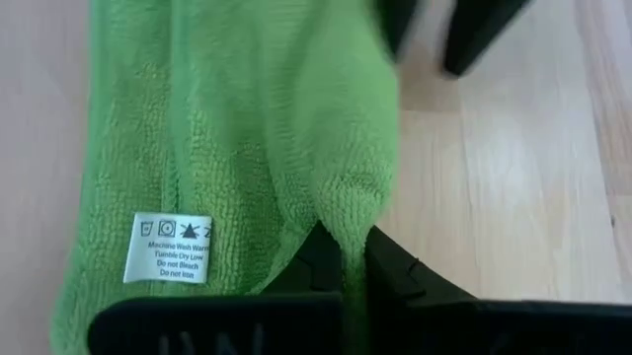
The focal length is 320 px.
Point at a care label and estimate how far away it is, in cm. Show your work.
Location: (169, 248)
Edge pixels: (128, 247), (208, 251)
Size in pixels = sqrt((208 - 128)^2 + (251 - 247)^2) = 80 px
Real size: about 2.6 cm
Depth = focal length * real size / size in pixels = 320 * 2.6 / 80 = 10.4 cm
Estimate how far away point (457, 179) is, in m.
0.156
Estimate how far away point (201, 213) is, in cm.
11.0
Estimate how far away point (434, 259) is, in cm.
14.5
